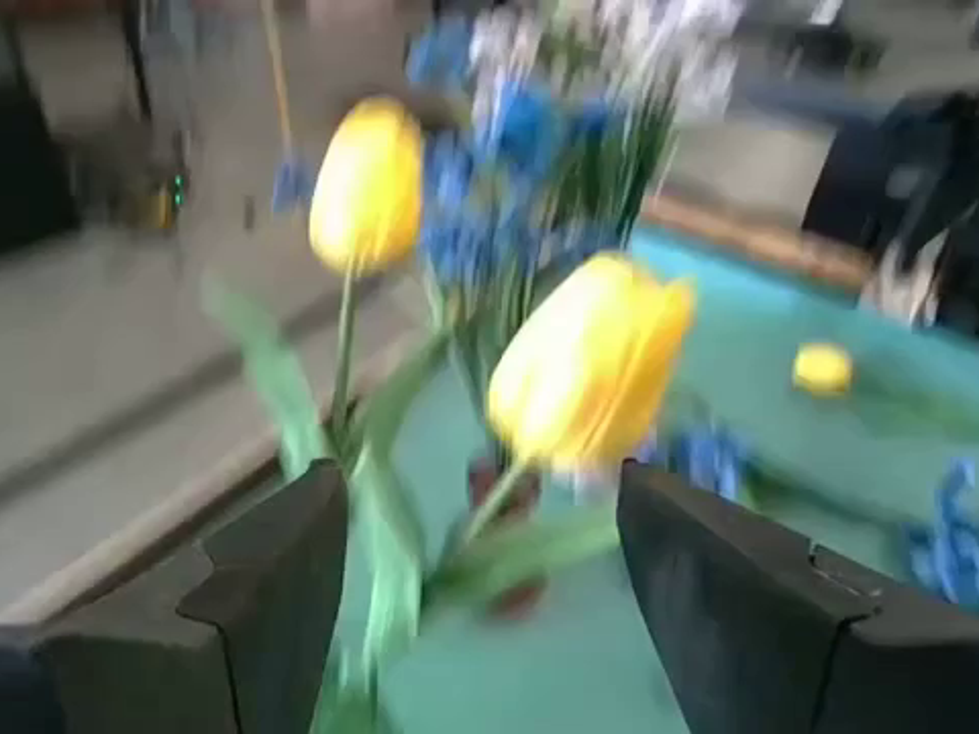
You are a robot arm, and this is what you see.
Homework: in the wrist camera image, how far above or below the gripper axis is the red vase? Answer in centimeters. A rough figure will do.
Answer: down 22 cm
Could you work out how far sideways the hand must move to line up with the red vase? Answer in centimeters. A rough figure will do.
Answer: right 4 cm
Would the gripper still be short of the red vase after advancing 10 cm in the direction it points?
Answer: yes
